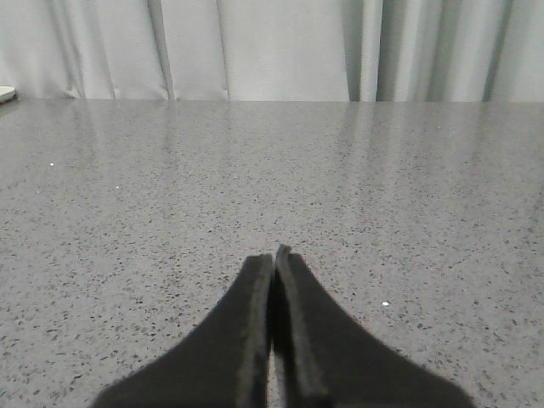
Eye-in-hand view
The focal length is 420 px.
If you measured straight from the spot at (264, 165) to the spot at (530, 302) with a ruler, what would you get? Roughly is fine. Roughly 25 centimetres.
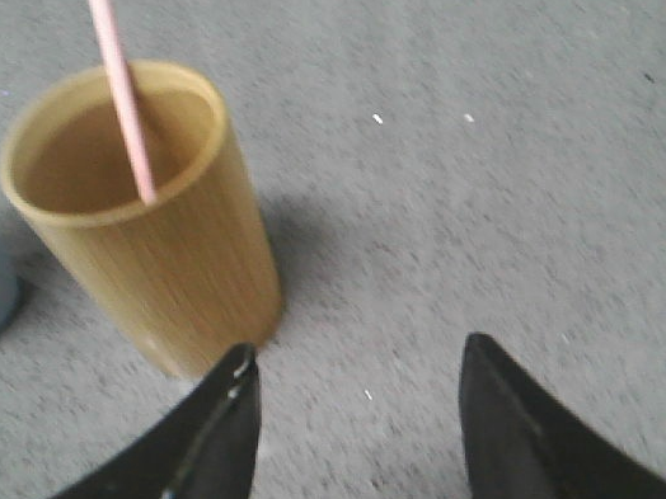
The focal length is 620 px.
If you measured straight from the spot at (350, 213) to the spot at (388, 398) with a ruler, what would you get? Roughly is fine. Roughly 11 centimetres.
